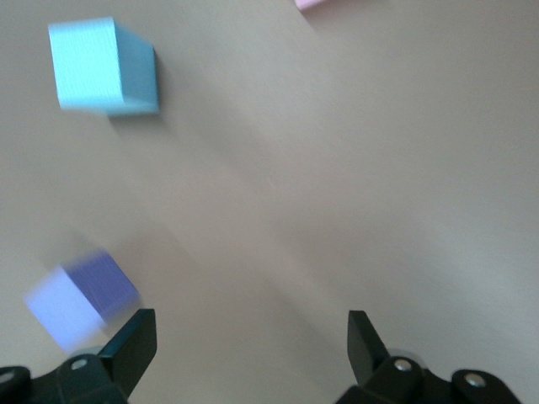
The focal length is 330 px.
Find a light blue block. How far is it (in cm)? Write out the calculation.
Pixel: (104, 63)
Opposite edges: (55, 72), (154, 63)
Apparent size = √((154 - 55)² + (72 - 63)²) = 99 px
Physical size ≈ 8.4 cm
Distance from the camera = focal length × physical size / apparent size = 330 × 8.4 / 99 = 28.0 cm
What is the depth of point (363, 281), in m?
0.316
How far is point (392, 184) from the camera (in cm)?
29.8
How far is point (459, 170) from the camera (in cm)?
28.6
